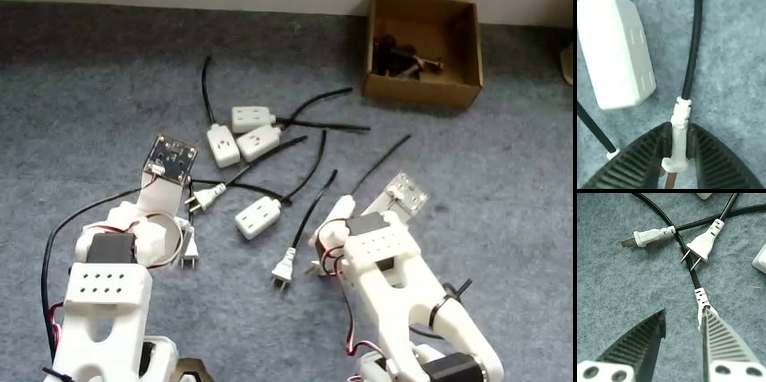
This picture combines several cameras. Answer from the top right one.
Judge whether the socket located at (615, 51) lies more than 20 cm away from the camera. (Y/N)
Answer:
N.
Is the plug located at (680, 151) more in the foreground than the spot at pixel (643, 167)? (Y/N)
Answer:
N.
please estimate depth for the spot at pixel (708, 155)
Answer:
9.9 cm.
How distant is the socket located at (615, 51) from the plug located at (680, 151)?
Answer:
6.1 cm.
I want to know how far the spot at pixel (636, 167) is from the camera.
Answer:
9.3 cm.
